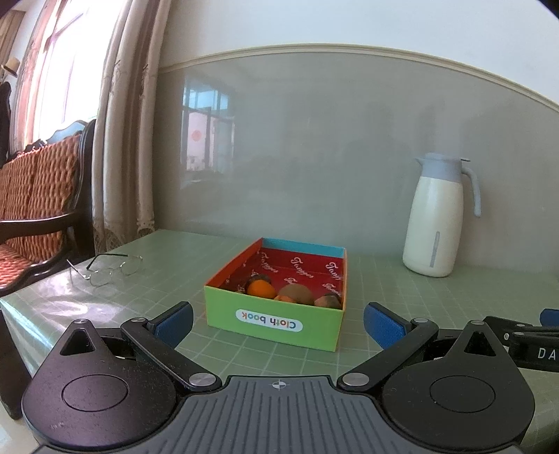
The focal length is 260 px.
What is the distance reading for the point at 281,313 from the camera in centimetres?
27.6

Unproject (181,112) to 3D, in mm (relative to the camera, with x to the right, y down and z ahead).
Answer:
(-301, -394, 694)

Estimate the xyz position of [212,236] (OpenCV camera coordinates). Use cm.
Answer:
(-18.2, -1.2, 69.8)

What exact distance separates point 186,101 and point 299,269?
23.96 inches

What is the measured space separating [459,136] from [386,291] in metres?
0.456

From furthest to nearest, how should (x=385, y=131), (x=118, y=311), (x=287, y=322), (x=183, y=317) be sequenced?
1. (x=385, y=131)
2. (x=118, y=311)
3. (x=287, y=322)
4. (x=183, y=317)

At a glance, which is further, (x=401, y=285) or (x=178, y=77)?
(x=178, y=77)

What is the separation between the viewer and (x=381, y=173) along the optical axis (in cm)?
59.4

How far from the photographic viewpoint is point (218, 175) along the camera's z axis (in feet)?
2.322

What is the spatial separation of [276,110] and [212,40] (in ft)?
1.161

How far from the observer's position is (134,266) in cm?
45.8

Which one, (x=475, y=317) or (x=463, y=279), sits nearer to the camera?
(x=475, y=317)

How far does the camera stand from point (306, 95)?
0.596 metres

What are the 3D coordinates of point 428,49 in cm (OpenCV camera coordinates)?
(40.1, -51.8, 47.4)

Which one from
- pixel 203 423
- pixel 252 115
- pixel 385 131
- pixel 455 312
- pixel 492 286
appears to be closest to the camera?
pixel 203 423

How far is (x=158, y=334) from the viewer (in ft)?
0.308

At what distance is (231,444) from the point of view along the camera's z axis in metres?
0.039

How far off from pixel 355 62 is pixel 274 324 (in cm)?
64.5

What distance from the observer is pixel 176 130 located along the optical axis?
71.0 cm

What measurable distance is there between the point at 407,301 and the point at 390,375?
387 millimetres

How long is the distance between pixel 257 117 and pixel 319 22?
1.145 ft

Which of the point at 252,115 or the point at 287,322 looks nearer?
the point at 287,322

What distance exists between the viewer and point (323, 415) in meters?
0.048
